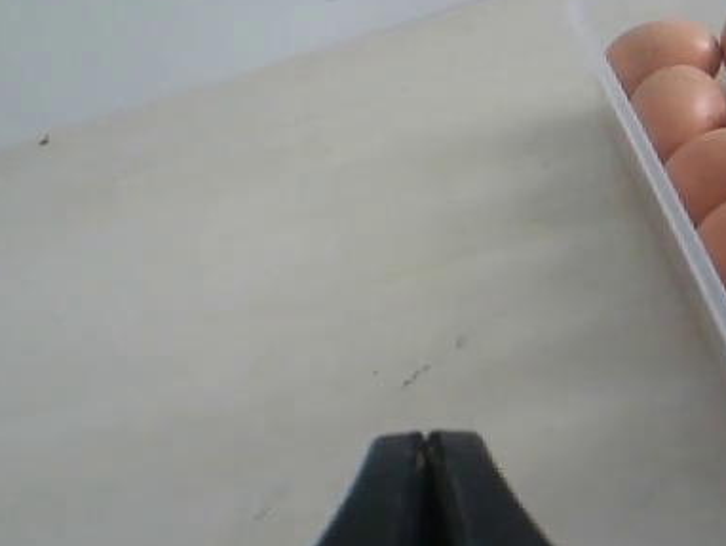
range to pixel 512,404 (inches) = 13.6
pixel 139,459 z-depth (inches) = 15.0
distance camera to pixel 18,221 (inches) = 23.1
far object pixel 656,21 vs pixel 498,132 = pixel 498,132
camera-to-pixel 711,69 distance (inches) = 16.5
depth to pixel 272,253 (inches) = 18.6
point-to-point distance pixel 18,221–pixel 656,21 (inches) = 15.4
